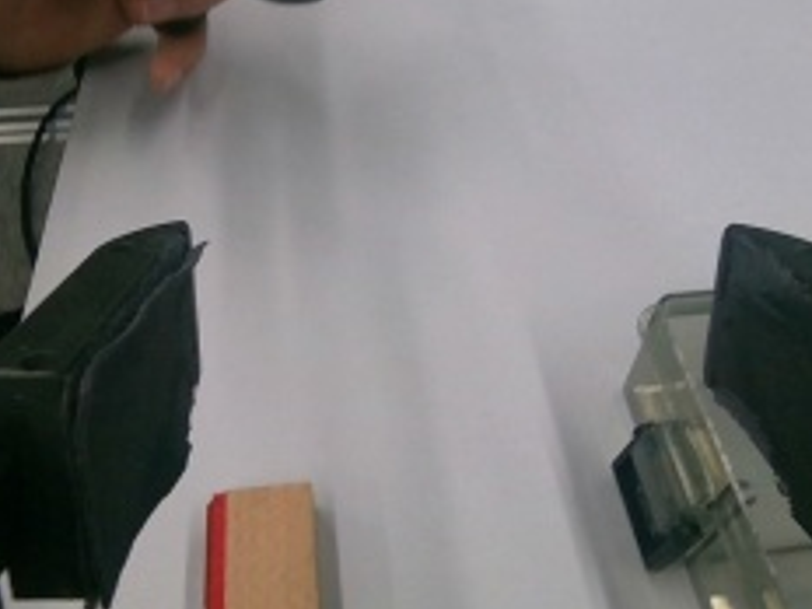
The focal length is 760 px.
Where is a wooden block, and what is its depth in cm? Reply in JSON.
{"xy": [260, 596], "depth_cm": 16.3}
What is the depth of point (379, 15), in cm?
33.0
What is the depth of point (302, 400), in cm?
21.1
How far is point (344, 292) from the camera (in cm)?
23.5
